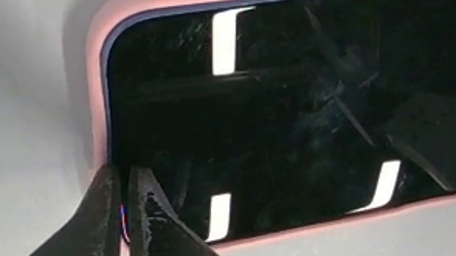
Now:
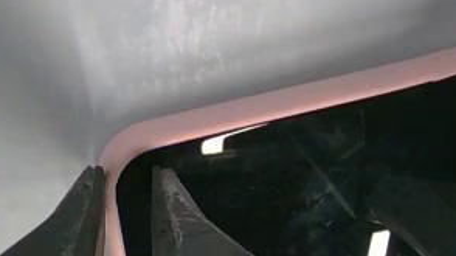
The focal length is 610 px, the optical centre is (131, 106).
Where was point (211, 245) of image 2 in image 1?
on the gripper
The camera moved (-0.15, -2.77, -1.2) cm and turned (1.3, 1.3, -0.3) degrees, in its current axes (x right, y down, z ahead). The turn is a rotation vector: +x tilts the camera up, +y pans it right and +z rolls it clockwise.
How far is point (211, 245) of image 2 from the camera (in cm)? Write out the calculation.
Same point in image 1: it moves with the camera, so can't triangulate
Estimated depth ≈ 9.7 cm
